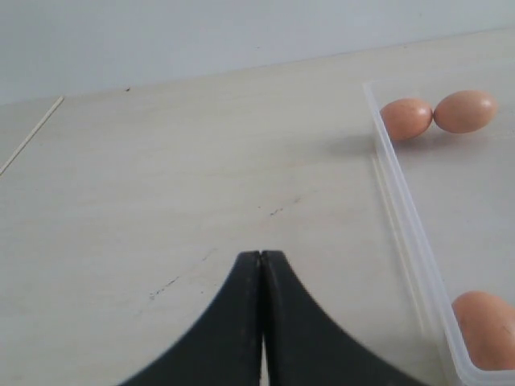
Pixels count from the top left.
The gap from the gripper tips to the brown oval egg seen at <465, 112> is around 34.2 centimetres.
